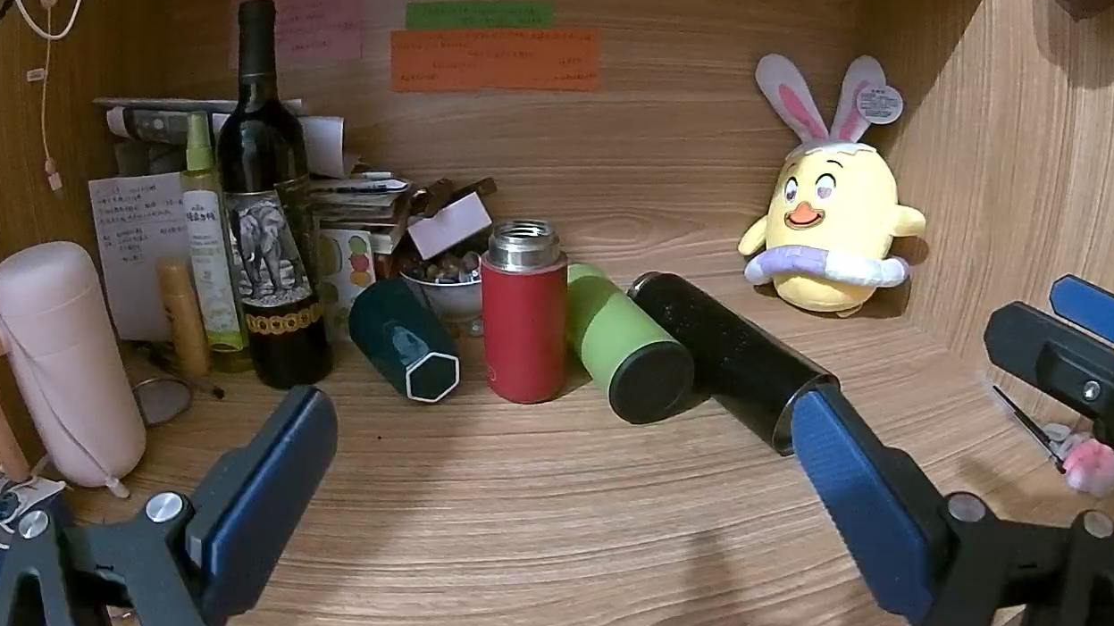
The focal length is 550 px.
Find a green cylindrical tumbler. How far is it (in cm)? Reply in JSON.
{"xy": [626, 344], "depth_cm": 37.1}
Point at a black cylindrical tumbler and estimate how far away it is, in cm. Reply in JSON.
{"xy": [732, 362], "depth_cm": 36.4}
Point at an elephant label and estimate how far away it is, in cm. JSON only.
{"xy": [270, 237], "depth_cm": 35.4}
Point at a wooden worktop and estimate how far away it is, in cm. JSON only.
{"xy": [529, 596], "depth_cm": 23.4}
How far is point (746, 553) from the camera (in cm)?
25.6
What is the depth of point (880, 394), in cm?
39.5
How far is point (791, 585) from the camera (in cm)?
22.9
